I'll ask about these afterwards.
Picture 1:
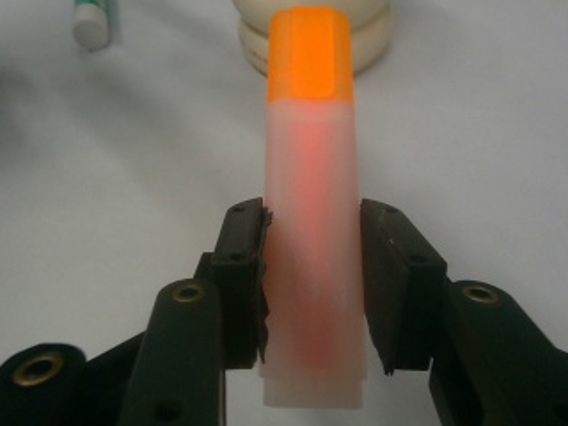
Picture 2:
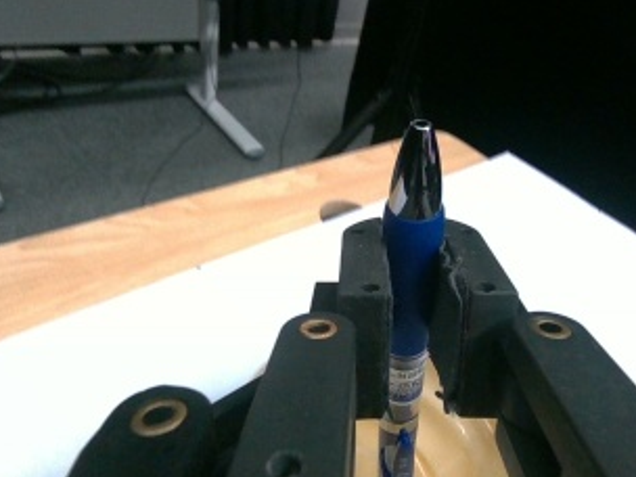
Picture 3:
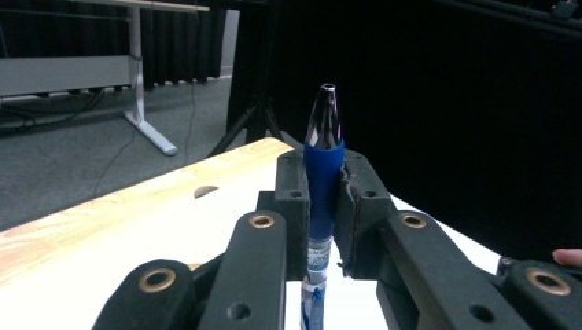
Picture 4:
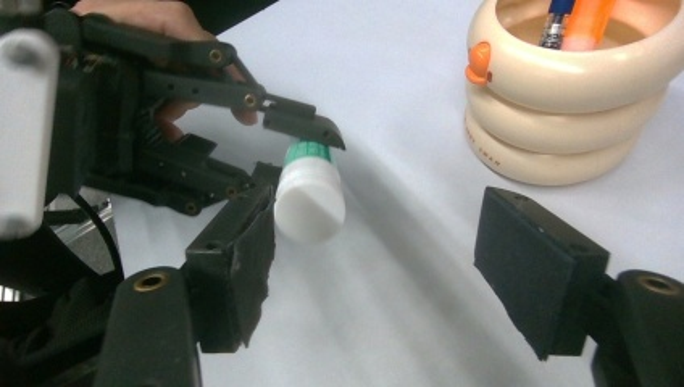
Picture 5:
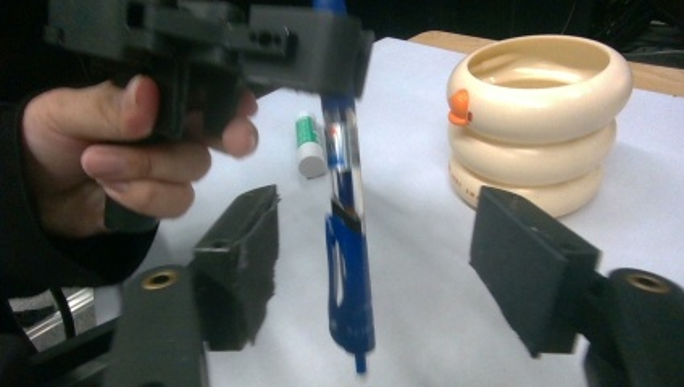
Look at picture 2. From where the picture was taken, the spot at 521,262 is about 37.7 cm away.
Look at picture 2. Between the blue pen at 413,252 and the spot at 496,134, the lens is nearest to the blue pen at 413,252.
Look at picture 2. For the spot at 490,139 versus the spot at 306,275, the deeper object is the spot at 490,139.
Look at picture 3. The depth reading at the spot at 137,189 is 45.5 cm.
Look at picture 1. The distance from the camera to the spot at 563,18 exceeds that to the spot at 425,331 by 18.9 cm.
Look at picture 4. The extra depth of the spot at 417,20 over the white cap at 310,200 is 20.7 cm.
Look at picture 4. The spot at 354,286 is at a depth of 22.7 cm.
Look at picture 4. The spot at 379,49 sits 35.1 cm from the camera.
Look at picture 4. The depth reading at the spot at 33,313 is 30.5 cm.
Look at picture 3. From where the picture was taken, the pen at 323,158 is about 9.0 cm away.
